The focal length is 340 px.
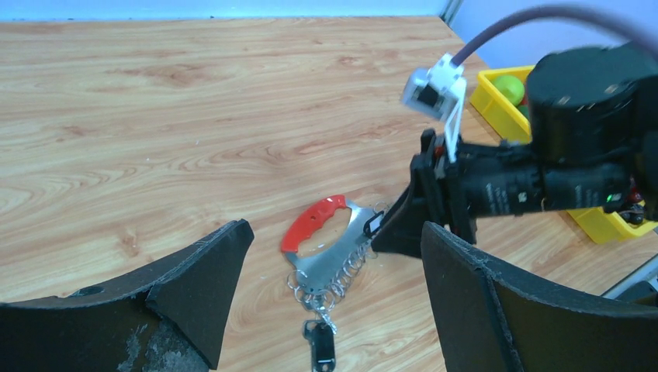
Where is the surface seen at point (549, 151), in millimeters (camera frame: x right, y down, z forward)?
(142, -25, 220)

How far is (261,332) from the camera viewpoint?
1.107ft

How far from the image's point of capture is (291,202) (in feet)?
1.425

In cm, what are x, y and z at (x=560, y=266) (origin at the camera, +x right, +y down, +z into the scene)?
(33.0, 11.3, 48.6)

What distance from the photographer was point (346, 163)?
498 mm

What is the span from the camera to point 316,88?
581 mm

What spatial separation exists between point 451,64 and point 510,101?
44.9cm

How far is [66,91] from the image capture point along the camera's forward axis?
1.466 feet

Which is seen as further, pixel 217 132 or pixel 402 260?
pixel 217 132

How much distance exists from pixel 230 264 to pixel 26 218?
0.352 metres

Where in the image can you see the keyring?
(313, 224)

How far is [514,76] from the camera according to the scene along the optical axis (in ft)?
2.201

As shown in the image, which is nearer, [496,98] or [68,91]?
[68,91]

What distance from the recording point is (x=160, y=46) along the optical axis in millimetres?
545

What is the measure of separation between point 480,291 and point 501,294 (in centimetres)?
1.0

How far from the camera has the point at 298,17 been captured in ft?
2.296

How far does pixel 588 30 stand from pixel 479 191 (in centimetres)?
64.3

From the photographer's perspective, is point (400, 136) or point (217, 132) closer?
point (217, 132)
